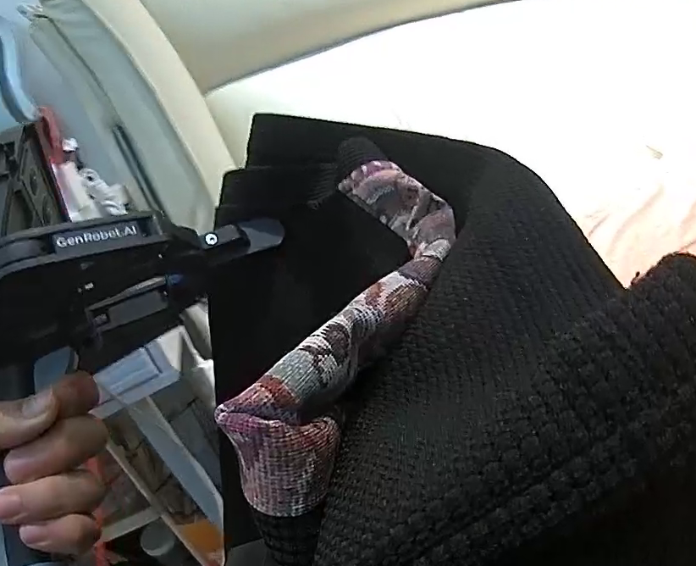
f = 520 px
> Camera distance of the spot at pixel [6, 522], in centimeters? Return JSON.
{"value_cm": 16.5}
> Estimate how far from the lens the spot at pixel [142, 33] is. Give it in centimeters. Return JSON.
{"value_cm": 67.2}
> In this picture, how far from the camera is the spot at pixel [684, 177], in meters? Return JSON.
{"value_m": 0.732}
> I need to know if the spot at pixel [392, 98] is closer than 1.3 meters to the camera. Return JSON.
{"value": true}
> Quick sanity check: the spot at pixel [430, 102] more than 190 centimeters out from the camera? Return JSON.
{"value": false}
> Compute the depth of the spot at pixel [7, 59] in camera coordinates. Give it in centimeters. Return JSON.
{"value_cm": 72.8}
